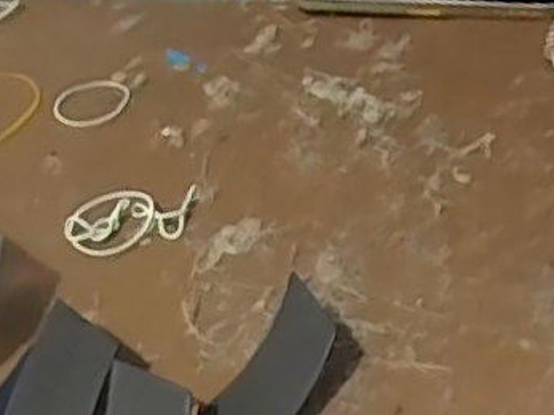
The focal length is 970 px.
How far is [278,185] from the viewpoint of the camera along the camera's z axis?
44.5 cm

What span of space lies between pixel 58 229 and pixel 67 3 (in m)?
0.208

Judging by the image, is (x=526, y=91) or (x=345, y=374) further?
(x=526, y=91)

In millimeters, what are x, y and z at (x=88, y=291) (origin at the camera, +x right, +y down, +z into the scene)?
(-77, 34, 403)

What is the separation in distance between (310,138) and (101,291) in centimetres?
13.0

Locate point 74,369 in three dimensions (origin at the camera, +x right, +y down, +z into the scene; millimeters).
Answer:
(-72, 57, 347)

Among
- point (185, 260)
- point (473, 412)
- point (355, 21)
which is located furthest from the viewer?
point (355, 21)

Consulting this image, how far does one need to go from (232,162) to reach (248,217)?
4.1cm

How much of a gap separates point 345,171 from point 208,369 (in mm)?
126

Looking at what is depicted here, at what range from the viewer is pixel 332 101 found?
48.6 centimetres

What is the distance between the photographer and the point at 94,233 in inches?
16.86

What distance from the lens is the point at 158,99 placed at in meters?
0.507

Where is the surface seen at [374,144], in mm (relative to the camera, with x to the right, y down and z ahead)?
(46, -30, 456)

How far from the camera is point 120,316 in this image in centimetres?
39.0

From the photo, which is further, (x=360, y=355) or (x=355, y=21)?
(x=355, y=21)

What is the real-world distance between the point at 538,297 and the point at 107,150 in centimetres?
21.9

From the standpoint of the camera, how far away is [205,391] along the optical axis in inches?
14.08

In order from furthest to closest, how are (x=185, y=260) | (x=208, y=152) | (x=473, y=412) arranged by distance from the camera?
(x=208, y=152) → (x=185, y=260) → (x=473, y=412)

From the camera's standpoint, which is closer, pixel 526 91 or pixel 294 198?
pixel 294 198

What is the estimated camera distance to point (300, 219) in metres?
0.422

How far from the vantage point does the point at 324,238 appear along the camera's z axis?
0.412 meters

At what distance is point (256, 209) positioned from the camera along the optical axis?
17.10 inches

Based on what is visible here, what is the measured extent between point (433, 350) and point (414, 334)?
0.41 inches
